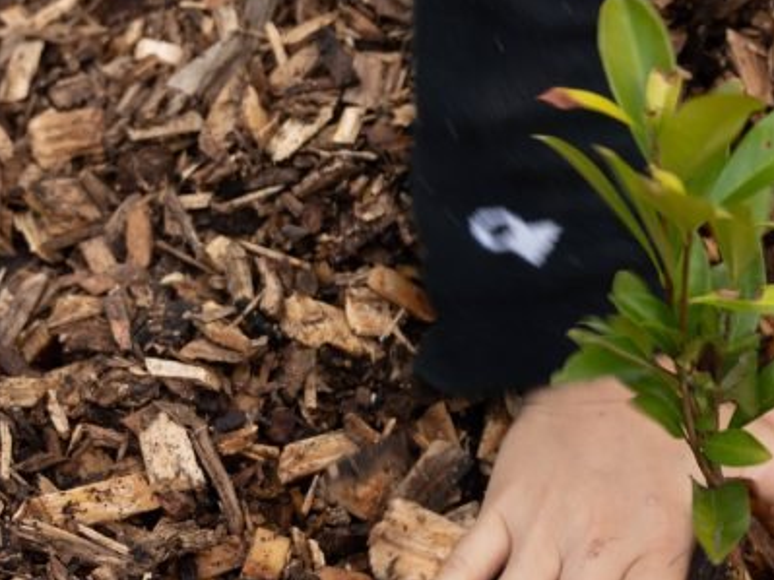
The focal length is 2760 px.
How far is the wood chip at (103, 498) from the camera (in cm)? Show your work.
Edge pixels: (40, 517), (155, 489)
Physical size: about 3.7 cm
Size in pixels = sqrt((155 - 40)^2 + (517 - 489)^2) = 118 px
Distance = focal length * physical size / size in pixels = 2760 * 3.7 / 118 = 86.5 cm
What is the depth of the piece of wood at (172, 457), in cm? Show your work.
Edge pixels: (158, 413), (188, 492)
Physical size: about 2.7 cm
Size in pixels = sqrt((188 - 158)^2 + (492 - 413)^2) = 85 px
Distance = focal length * physical size / size in pixels = 2760 * 2.7 / 85 = 87.7 cm
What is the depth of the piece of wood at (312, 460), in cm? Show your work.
Edge pixels: (276, 469), (356, 443)
Physical size: about 2.7 cm
Size in pixels = sqrt((356 - 276)^2 + (469 - 443)^2) = 84 px
Distance = focal length * physical size / size in pixels = 2760 * 2.7 / 84 = 88.7 cm
